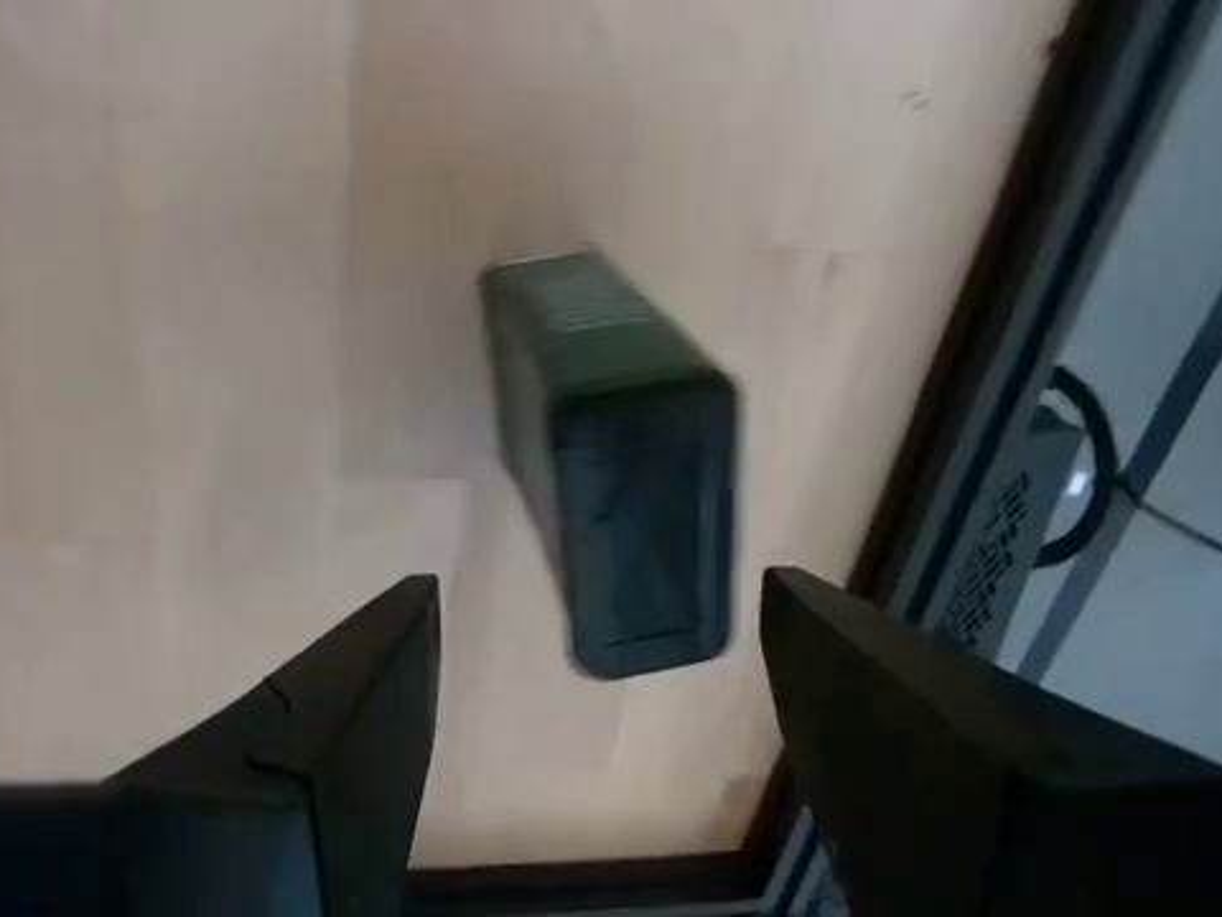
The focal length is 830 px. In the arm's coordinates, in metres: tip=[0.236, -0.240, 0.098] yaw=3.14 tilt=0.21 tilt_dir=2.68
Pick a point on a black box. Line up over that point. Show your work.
Black box: pixel (622, 472)
Spot straight below the gripper: (547, 502)
Gap right in the picture ≈ 0.011 m
Gap up in the picture ≈ 0.006 m
Picture right, in the arm's axes = (cos(yaw), sin(yaw)) = (cos(3.14), sin(3.14)) = (-1.000, 0.002)
Picture up, in the arm's axes = (-sin(yaw), cos(yaw)) = (-0.002, -1.000)
Move = gap right × picture right + gap up × picture up = 0.011 × (-1.000, 0.002) + 0.006 × (-0.002, -1.000) = (-0.011, -0.006) m
Target = tip + move = (0.236, -0.240) + (-0.011, -0.006) = (0.225, -0.246) m
Length of the move = √((-0.011)² + (-0.006)²) = 0.013 m
Lined up already (within 0.02 m)? 0.013 < 0.02, so yes
